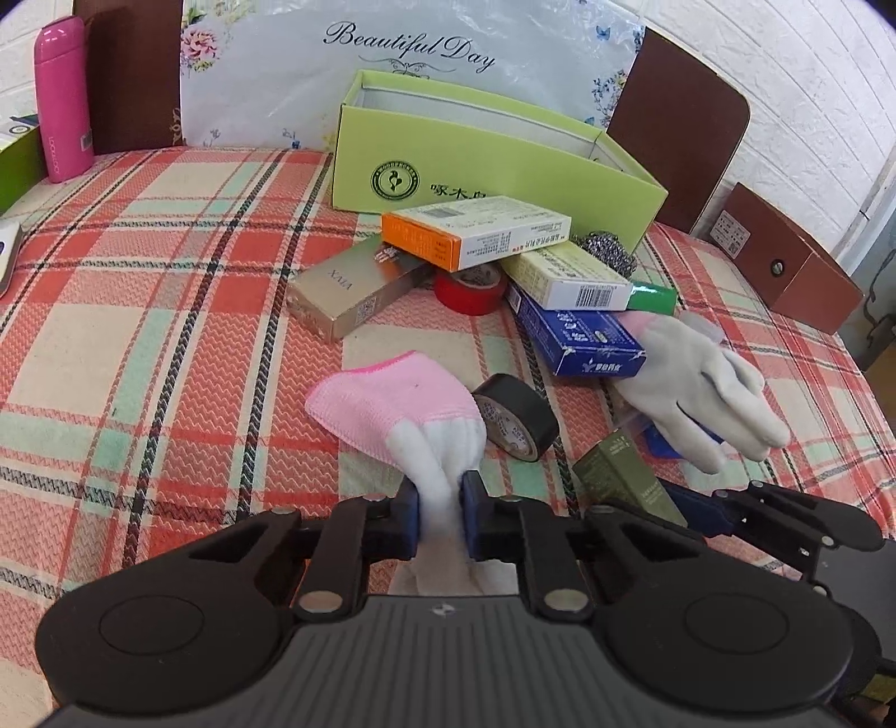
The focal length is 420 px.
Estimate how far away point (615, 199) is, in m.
0.308
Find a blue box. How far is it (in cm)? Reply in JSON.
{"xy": [577, 335], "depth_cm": 21.9}
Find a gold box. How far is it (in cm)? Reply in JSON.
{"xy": [353, 292], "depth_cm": 22.3}
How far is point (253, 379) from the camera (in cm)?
19.9
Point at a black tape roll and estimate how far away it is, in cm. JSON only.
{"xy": [512, 417], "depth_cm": 19.1}
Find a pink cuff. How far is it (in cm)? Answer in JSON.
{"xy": [392, 397], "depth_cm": 17.3}
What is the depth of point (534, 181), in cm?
29.5
